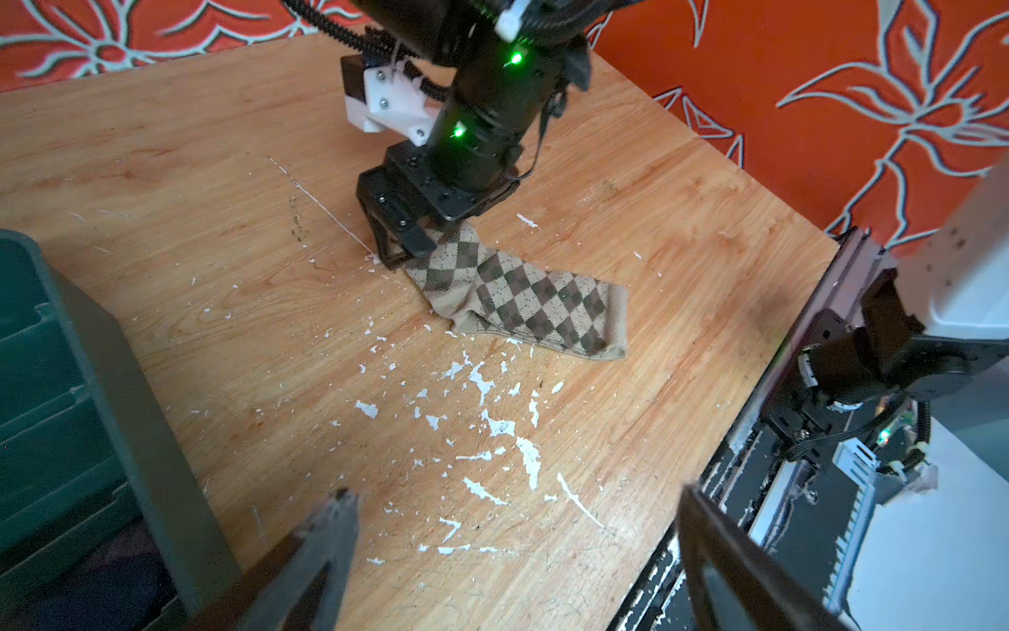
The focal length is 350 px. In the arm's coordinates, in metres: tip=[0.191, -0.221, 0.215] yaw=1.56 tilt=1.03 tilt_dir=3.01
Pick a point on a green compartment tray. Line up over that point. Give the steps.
Green compartment tray: pixel (92, 461)
Spot straight below the gripper: (456, 528)
Offset right in the image: about -0.240 m
Offset up in the image: about 0.035 m
Image right, in the arm's axes = (cos(yaw), sin(yaw)) = (cos(1.56), sin(1.56)) = (0.011, 1.000)
Image up, in the arm's axes = (-sin(yaw), cos(yaw)) = (-1.000, 0.011)
Move = offset right * image right + offset up * image up = -0.240 * (0.011, 1.000) + 0.035 * (-1.000, 0.011) = (-0.038, -0.240) m
Target = tip + move = (0.191, -0.221) + (-0.038, -0.240) = (0.153, -0.461) m
Length of the move = sqrt((-0.038)^2 + (-0.240)^2) = 0.243 m
Lined up to begin with (within 0.02 m)? 0.243 >= 0.02, so no
